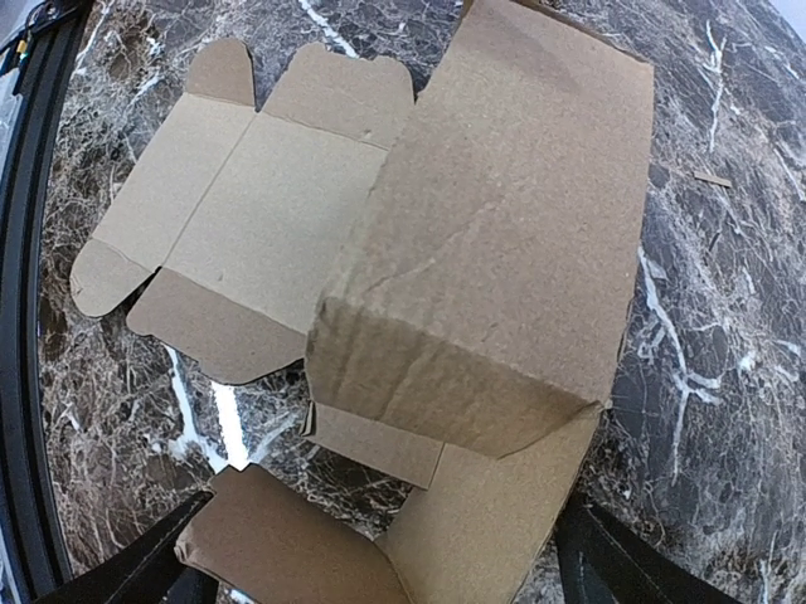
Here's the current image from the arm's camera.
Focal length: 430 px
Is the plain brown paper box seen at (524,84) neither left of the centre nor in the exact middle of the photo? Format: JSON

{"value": "yes"}

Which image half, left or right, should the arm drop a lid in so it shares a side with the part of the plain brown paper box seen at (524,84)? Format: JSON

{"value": "right"}

